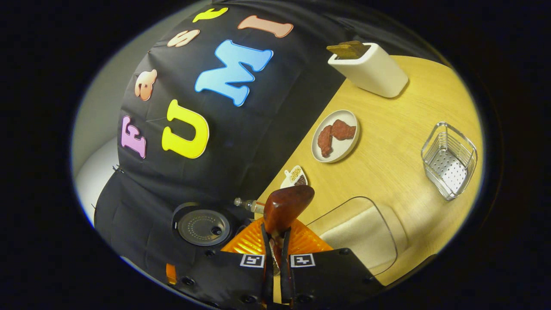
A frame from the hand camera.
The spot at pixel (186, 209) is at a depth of 36.4 centimeters.
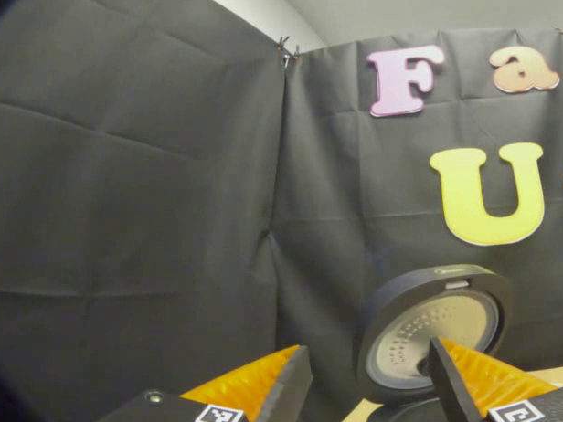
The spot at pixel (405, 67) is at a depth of 88.0 centimeters.
